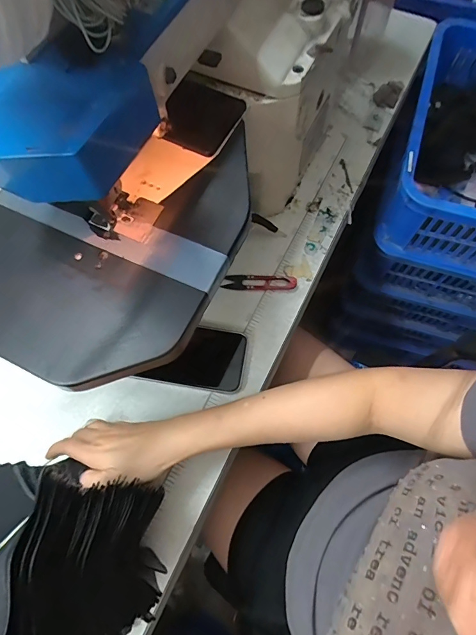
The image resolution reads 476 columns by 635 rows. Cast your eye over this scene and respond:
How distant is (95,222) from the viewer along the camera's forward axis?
353mm

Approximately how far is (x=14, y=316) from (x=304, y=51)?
380 millimetres

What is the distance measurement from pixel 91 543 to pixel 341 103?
666 mm

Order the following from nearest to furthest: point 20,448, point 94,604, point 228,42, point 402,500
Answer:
1. point 94,604
2. point 402,500
3. point 228,42
4. point 20,448

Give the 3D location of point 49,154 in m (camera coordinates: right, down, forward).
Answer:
(-0.118, -0.102, 0.237)

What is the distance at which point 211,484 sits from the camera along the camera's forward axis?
1.426ft

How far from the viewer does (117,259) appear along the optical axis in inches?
13.28

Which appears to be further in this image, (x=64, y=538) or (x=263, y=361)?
(x=263, y=361)

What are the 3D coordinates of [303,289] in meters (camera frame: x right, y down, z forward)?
(0.089, -0.038, 0.516)

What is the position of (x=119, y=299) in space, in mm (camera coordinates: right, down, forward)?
(-102, -16, 325)

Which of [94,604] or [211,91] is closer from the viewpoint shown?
[94,604]

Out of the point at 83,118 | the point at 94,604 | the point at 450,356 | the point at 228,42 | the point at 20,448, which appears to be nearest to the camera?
the point at 83,118

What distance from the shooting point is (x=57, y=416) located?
0.468 metres

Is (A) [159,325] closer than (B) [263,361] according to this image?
Yes

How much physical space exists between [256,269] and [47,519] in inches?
14.73

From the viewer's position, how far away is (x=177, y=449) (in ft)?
1.234

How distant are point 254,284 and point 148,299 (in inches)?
8.67

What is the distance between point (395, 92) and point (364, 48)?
0.130 metres

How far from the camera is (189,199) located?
1.187 ft

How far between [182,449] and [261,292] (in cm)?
23.2

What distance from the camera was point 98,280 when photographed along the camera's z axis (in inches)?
13.07

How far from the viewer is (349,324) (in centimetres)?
99.1

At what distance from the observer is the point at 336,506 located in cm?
42.9
